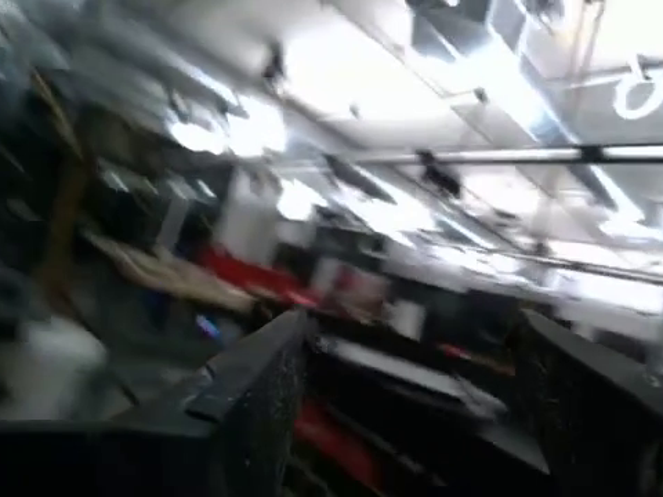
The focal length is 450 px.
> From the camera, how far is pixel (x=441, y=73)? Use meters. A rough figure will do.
3.0
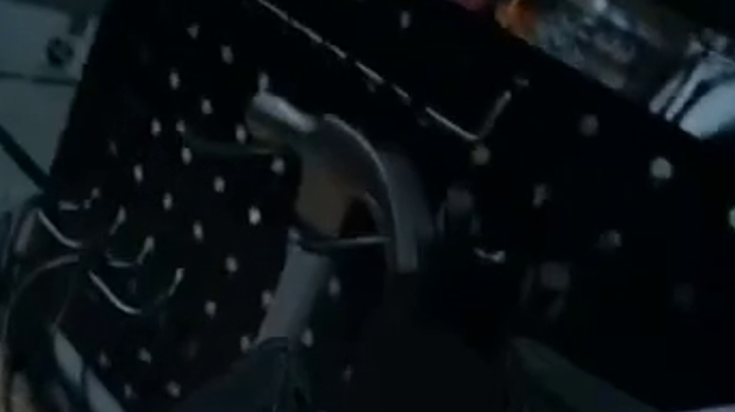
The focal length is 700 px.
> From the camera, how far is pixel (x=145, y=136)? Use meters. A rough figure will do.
0.4
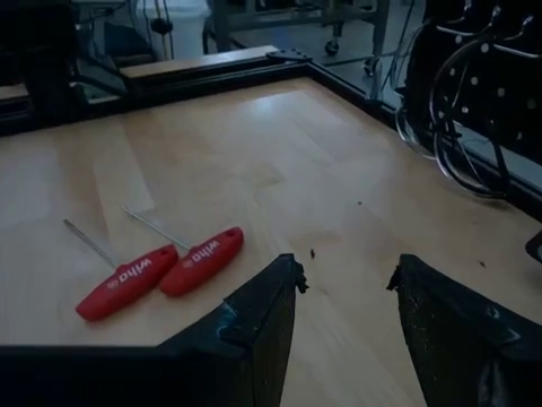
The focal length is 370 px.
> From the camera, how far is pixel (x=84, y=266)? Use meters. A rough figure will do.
0.3
